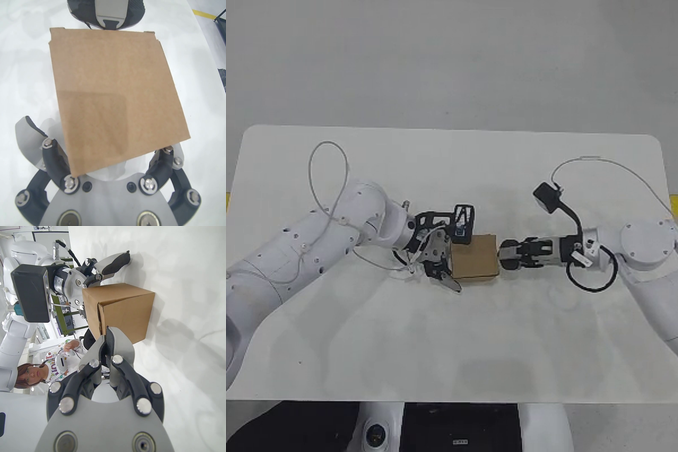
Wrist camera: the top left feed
How far is the spot at pixel (219, 98) from me, looking through this camera?
19.6 centimeters.
How far is the spot at pixel (44, 202) from me, looking through this camera?
5.9 centimeters.
How far is the spot at pixel (141, 166) from me, looking through this camera?
13.1 centimeters.
How far is the spot at pixel (37, 180) from me, looking through this camera?
6.7 centimeters.
How far is the spot at pixel (176, 157) from me, looking through this camera?
8.1 centimeters.
How far is the spot at pixel (213, 113) from me, looking through this camera?
18.4 centimeters.
